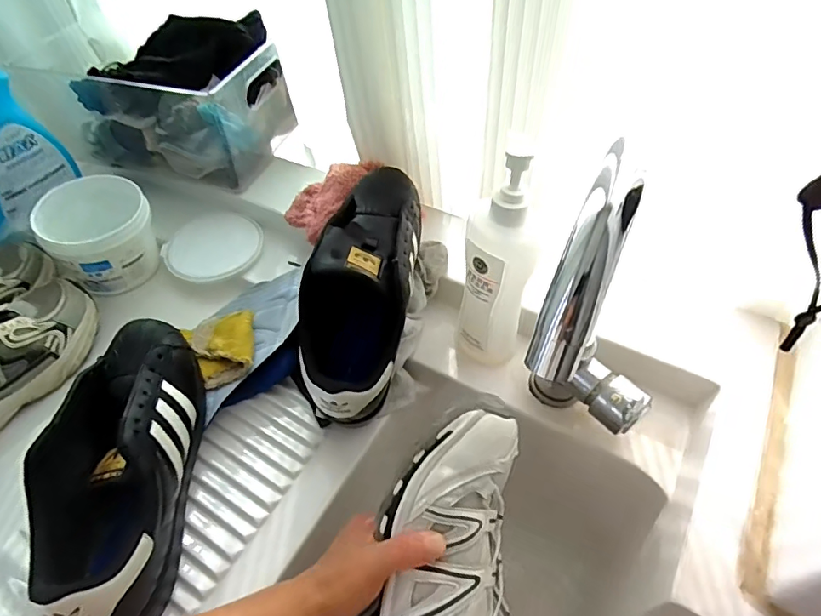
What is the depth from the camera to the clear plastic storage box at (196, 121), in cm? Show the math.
Edges: (91, 148), (294, 109)
Real size across the view ≈ 28.2 cm
Apparent size = √((294 - 91)² + (148 - 109)²) = 207 px
Focal length ≈ 500 px
Depth = focal length · real size / apparent size = 500 · 28.2 / 207 = 68.1 cm
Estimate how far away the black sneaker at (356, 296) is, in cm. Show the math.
Edges: (378, 168), (327, 425)
Real size across the view ≈ 25.2 cm
Apparent size = √((378 - 327)² + (425 - 168)²) = 262 px
Depth = focal length · real size / apparent size = 500 · 25.2 / 262 = 48.1 cm
